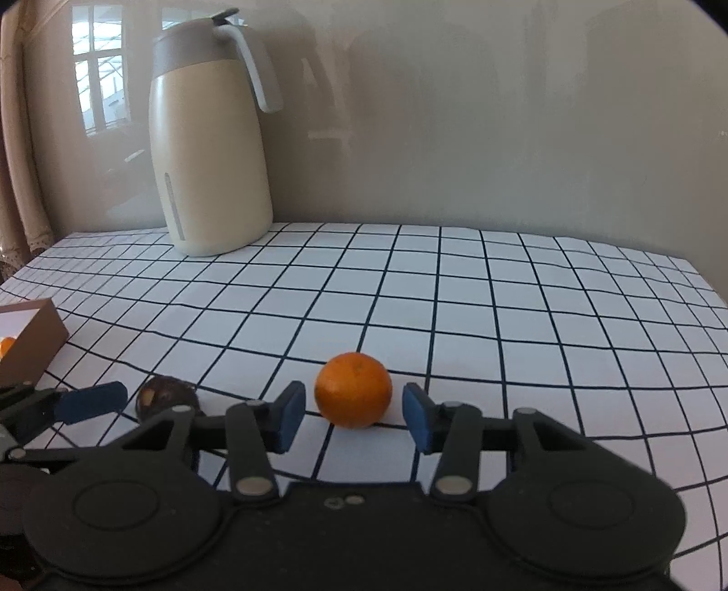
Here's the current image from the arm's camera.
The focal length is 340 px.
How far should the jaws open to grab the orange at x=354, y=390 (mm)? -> 35 mm
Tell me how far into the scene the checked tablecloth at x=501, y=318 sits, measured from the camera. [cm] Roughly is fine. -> 24 cm
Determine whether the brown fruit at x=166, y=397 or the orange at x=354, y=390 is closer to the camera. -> The orange
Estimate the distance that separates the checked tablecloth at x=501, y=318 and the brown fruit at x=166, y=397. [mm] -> 229 mm
